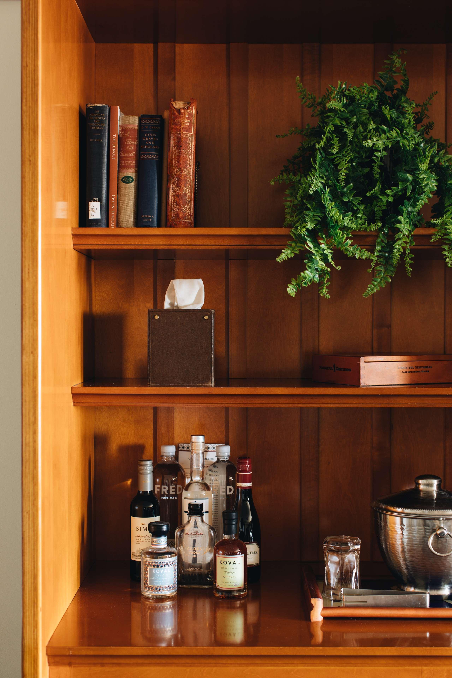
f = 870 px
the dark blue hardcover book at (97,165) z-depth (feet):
5.4
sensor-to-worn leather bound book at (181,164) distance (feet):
5.4
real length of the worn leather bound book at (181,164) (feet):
0.8
